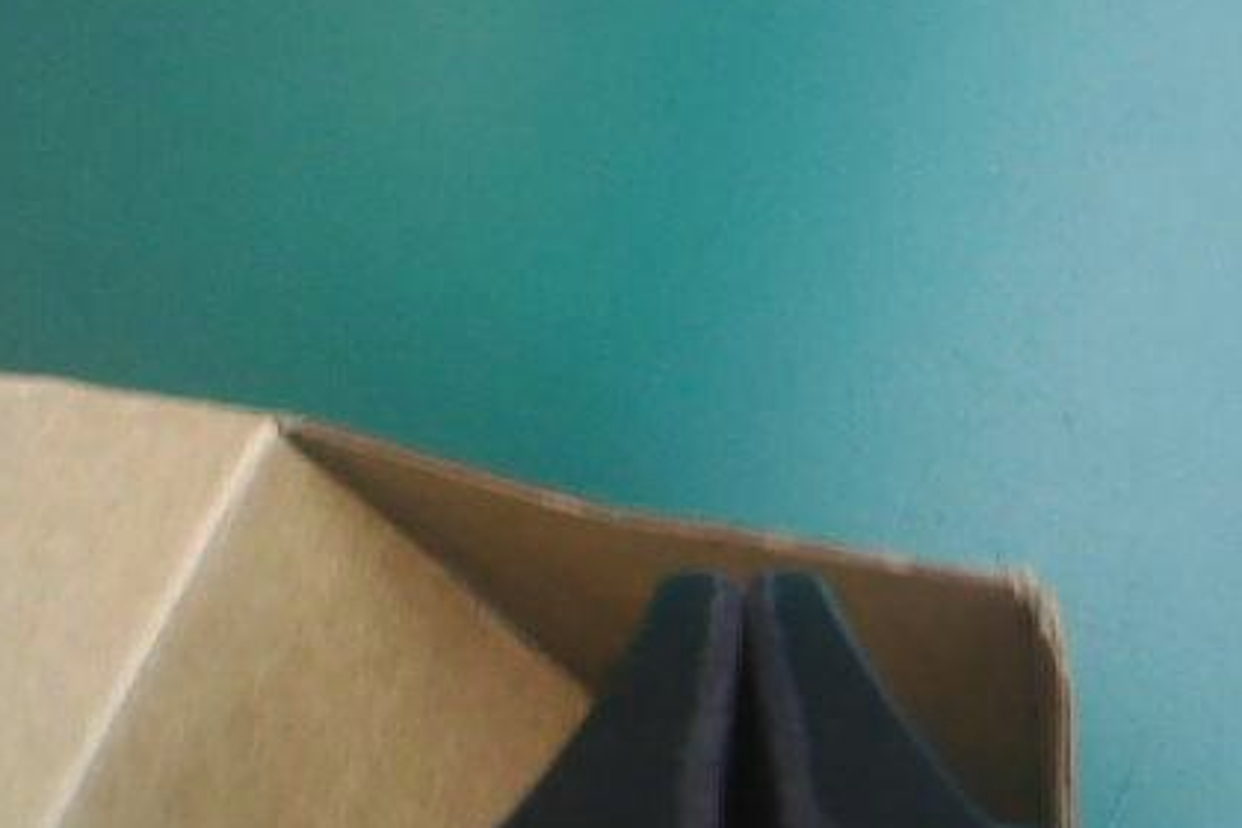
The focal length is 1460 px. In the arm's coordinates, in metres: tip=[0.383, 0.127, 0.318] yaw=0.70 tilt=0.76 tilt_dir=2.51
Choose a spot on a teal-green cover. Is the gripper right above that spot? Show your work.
Teal-green cover: pixel (965, 10)
Where the gripper would land: (940, 806)
Error right in the image ≈ 0.014 m
Error up in the image ≈ 0.206 m
Image right, in the arm's axes = (cos(yaw), sin(yaw)) = (cos(0.70), sin(0.70)) = (0.765, 0.644)
Image up, in the arm's axes = (-sin(yaw), cos(yaw)) = (-0.644, 0.765)
Move = error right × image right + error up × image up = 0.014 × (0.765, 0.644) + 0.206 × (-0.644, 0.765) = (-0.122, 0.167) m
Target = tip + move = (0.383, 0.127) + (-0.122, 0.167) = (0.261, 0.294) m
Length of the move = √((-0.122)² + 0.167²) = 0.207 m
Lined up (within 0.02 m)? 0.207 ≥ 0.02, so no
